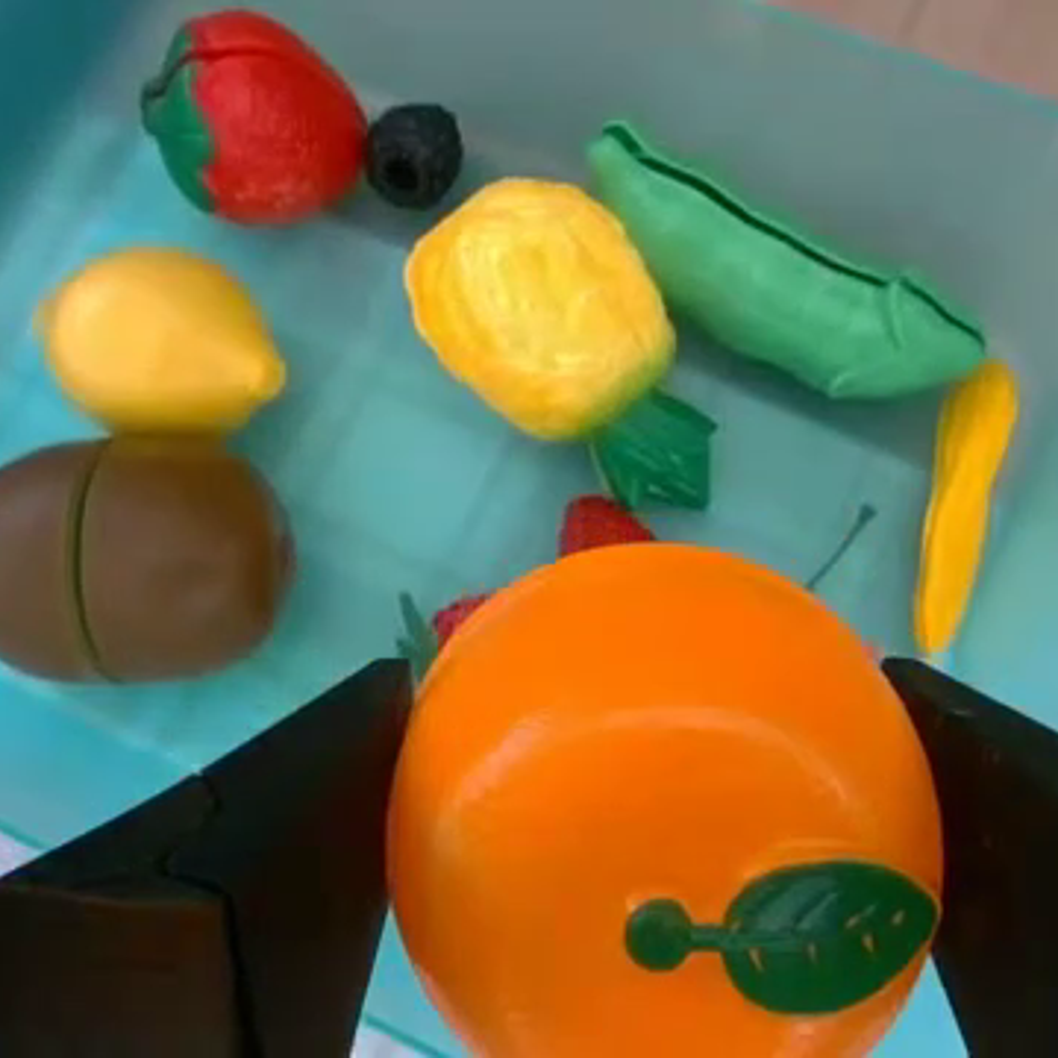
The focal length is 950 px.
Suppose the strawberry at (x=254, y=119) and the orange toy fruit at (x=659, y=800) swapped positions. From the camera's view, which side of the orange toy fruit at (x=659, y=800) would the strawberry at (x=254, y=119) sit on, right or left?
right
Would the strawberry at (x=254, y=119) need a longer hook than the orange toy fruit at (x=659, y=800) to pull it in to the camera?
yes
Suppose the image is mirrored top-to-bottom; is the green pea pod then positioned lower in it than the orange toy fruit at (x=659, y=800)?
yes
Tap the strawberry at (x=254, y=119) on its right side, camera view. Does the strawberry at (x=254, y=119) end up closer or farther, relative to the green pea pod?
farther
